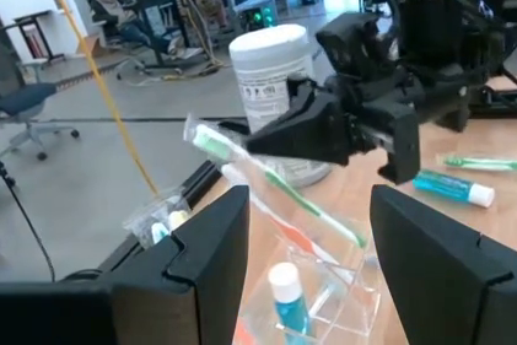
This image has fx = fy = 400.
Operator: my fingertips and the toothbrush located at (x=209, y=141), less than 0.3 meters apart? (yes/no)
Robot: yes
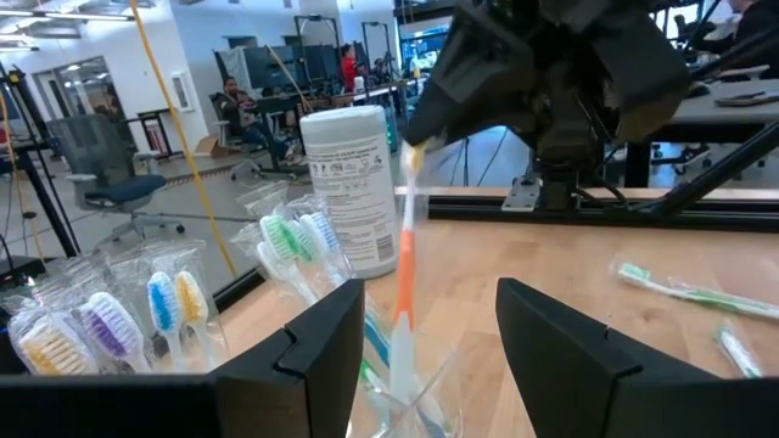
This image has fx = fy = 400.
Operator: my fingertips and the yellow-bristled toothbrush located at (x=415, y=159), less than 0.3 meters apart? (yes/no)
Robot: yes
